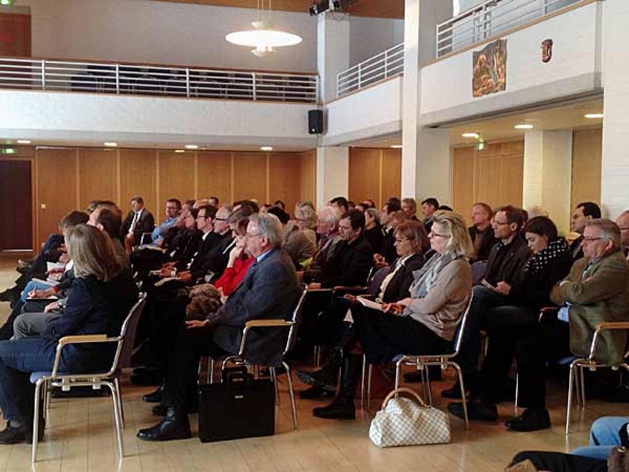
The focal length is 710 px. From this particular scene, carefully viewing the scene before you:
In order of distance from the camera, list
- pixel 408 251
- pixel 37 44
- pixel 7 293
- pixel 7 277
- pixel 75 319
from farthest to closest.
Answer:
pixel 37 44
pixel 7 277
pixel 7 293
pixel 408 251
pixel 75 319

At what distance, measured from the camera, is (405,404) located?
3984 millimetres

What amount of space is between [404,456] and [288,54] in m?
13.7

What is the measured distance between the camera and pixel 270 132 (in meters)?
13.9

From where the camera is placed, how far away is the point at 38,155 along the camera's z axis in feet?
49.3

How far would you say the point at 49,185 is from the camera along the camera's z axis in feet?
49.8

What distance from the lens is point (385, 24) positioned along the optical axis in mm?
16719

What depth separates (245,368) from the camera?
4.29 m

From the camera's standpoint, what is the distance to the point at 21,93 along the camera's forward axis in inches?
484

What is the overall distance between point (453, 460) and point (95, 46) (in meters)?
13.7

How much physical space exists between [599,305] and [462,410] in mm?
1052

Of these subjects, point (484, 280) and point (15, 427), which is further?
point (484, 280)

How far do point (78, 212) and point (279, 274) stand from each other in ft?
7.00

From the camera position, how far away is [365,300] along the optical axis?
14.3 ft

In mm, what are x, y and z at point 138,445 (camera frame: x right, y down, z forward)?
(-982, 1172, 3986)

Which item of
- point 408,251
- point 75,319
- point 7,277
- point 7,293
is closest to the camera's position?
point 75,319

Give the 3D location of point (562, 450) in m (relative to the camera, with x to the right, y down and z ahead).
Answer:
(1.37, 1.18, 3.93)

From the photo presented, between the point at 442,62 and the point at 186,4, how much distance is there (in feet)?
26.6

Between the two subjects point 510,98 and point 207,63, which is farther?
point 207,63

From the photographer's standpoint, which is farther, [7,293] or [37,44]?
[37,44]

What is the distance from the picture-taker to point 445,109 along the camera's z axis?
30.8 feet

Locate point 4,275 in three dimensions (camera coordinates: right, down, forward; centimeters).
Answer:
(-521, 66, 1197)

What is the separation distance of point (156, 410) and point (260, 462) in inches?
43.5
